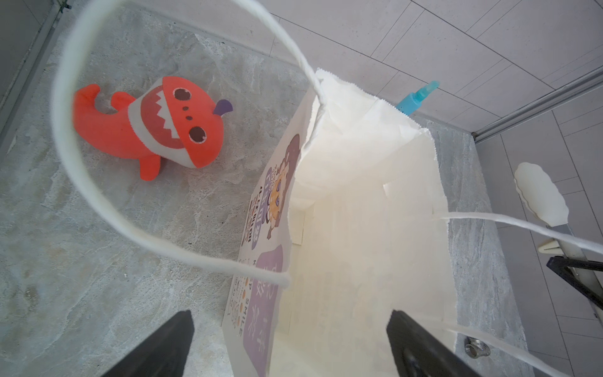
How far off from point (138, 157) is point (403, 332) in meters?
0.37

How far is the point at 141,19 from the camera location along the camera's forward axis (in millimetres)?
406

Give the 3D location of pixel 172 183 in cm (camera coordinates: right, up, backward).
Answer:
(-19.9, 2.2, -34.9)

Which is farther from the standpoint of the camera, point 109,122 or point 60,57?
point 60,57

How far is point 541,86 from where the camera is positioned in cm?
58.4

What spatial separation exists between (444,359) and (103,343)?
37.8cm

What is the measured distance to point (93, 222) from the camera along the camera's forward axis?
0.977ft

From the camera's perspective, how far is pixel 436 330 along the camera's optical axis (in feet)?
0.23

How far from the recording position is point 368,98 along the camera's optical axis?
0.17 m

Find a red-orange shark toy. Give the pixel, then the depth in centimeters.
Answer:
(156, 127), 28.2 centimeters

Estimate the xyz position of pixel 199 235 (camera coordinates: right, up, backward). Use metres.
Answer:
(-0.153, -0.058, -0.344)

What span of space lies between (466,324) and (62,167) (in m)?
0.86

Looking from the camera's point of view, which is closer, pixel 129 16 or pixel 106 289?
pixel 106 289

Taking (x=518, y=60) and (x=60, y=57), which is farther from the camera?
(x=518, y=60)

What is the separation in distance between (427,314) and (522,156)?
856 millimetres

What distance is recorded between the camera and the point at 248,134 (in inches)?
16.75

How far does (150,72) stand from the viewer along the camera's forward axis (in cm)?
38.3

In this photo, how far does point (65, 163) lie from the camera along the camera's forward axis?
0.26m
